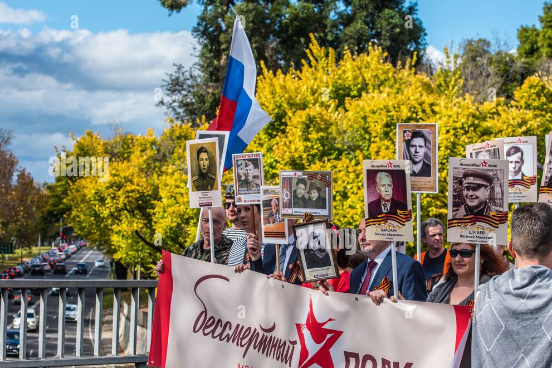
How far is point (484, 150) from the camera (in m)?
6.500
